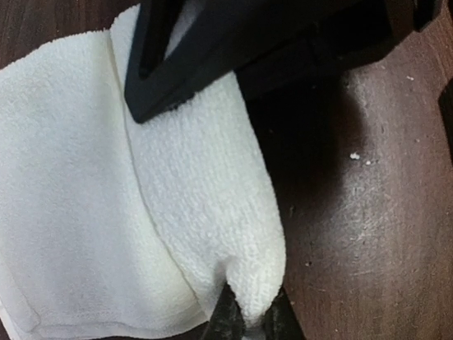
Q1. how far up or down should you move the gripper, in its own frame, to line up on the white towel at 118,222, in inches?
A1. Up by 0.8 inches

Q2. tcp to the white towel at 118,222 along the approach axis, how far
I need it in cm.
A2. 1.3 centimeters

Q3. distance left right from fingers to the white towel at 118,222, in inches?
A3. Left by 2.1 inches

